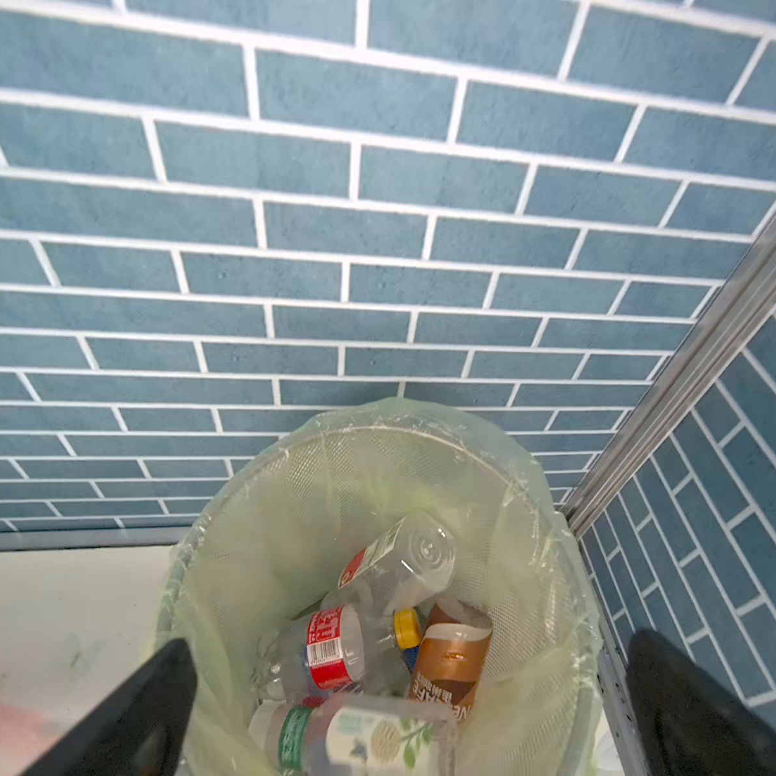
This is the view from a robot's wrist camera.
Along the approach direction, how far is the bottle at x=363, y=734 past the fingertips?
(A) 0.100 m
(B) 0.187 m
(A)
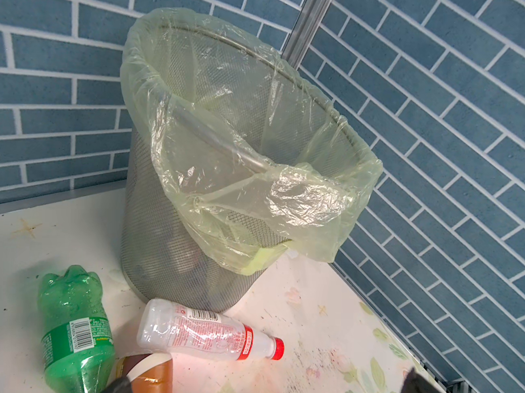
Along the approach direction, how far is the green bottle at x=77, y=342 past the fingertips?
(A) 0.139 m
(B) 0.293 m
(A)
